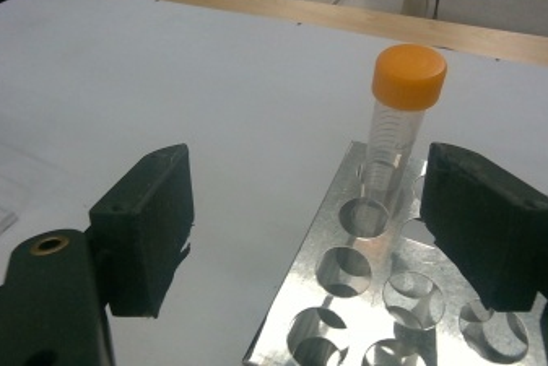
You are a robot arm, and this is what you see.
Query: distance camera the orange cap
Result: 10.4 centimetres
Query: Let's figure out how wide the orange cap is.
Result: 2.0 centimetres
